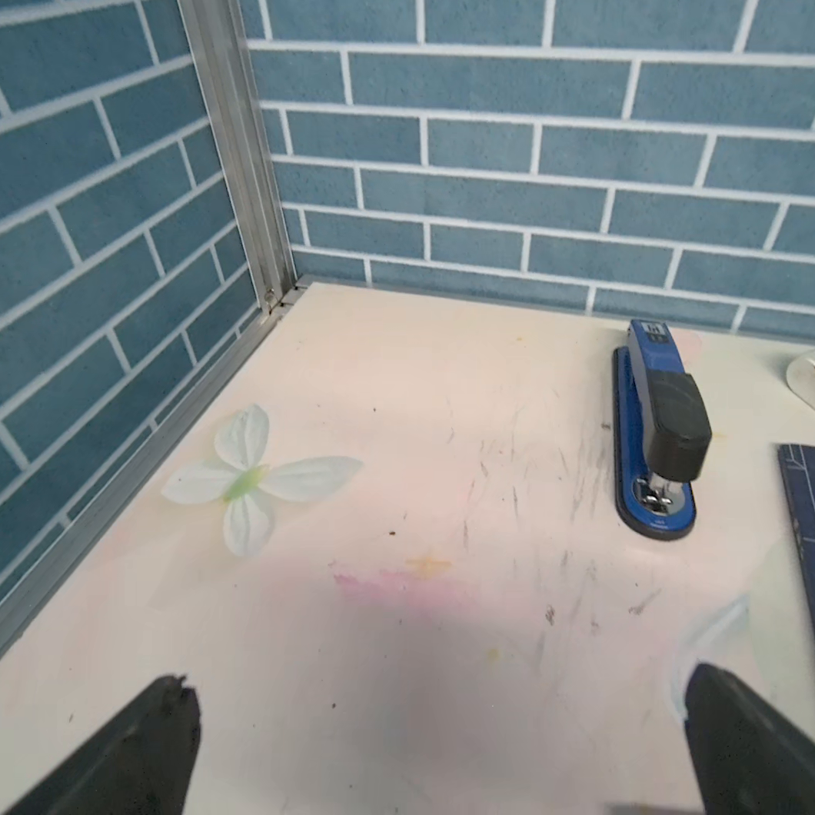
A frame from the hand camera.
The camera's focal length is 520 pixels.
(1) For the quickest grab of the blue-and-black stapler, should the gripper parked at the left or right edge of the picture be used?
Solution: right
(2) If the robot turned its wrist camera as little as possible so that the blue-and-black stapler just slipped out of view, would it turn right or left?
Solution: left
